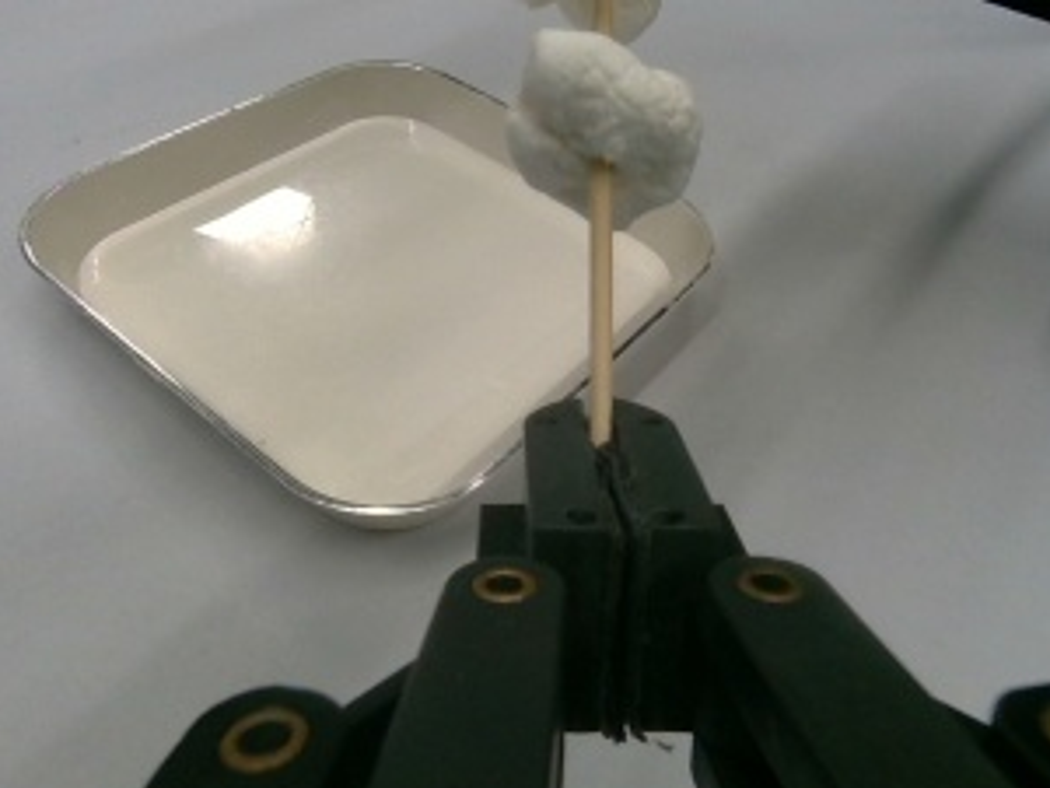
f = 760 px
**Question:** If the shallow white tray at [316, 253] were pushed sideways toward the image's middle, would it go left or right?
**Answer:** Right

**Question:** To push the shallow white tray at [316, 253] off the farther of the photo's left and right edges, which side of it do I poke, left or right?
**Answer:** Left

